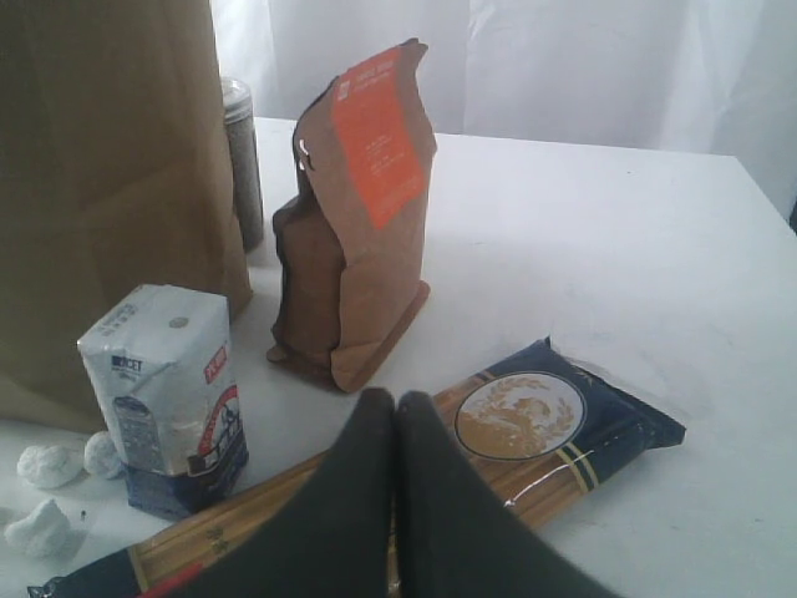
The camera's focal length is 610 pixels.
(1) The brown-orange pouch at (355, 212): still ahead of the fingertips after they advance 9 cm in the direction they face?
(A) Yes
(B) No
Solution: (A)
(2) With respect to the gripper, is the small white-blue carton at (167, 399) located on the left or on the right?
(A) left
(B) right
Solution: (A)
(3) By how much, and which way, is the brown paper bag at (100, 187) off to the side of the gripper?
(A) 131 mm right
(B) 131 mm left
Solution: (B)
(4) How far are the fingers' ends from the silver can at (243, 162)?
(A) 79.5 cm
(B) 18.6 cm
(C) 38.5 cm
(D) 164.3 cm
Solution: (C)
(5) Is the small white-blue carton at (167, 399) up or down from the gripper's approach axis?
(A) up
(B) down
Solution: (B)
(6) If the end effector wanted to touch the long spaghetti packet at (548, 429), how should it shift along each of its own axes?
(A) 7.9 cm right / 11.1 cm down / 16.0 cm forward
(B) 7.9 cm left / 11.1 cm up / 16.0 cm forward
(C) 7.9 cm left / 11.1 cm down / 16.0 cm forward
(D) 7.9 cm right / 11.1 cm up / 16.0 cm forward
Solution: (A)
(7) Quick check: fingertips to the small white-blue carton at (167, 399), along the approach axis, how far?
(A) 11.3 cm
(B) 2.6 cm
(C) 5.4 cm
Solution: (A)
